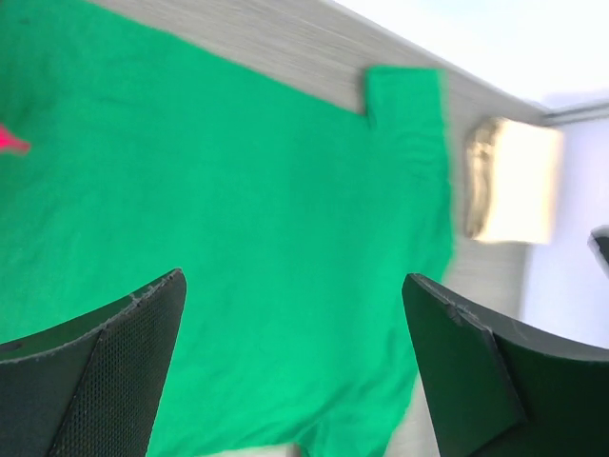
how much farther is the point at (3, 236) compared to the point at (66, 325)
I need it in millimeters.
228
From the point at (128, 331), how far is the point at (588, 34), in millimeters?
675
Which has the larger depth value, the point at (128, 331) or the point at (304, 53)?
point at (304, 53)
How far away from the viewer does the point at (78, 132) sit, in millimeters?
342
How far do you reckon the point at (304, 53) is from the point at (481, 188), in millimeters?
374
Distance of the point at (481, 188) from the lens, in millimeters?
629
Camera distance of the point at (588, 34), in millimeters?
514
